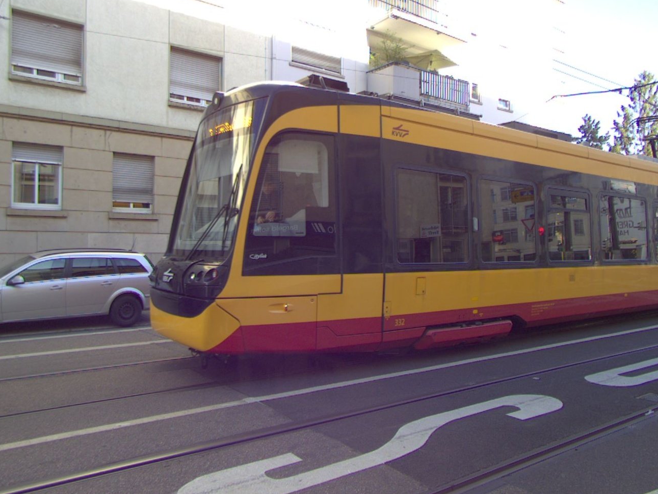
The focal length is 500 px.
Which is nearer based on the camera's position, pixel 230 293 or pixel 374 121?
pixel 230 293

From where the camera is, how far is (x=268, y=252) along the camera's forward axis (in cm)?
559

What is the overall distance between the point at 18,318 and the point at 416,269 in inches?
291

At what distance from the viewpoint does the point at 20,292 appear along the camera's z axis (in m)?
8.77

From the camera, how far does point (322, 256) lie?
19.3ft

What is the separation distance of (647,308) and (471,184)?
7608 mm

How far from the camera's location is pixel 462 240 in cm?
851

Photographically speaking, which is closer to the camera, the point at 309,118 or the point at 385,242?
the point at 309,118

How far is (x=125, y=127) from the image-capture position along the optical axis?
44.7 ft

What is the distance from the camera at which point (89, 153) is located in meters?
13.1

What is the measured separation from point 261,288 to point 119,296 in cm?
571

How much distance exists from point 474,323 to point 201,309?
3.90 metres

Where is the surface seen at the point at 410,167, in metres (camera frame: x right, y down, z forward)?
(1.03, -0.98, 6.57)

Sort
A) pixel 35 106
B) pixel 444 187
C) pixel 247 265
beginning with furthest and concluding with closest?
1. pixel 35 106
2. pixel 444 187
3. pixel 247 265

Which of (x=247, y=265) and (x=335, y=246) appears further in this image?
(x=335, y=246)

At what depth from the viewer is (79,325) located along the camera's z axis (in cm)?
953

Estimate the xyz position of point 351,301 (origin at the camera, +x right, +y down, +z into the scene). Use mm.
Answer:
(258, 621, 6034)

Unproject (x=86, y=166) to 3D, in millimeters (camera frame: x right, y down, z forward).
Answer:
(-6550, -2075, 12994)

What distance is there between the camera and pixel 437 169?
7017 mm

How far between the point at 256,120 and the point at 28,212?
892 cm

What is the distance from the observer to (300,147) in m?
5.90

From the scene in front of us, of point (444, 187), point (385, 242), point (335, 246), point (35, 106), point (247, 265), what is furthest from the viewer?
point (35, 106)

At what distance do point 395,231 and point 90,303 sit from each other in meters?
6.50
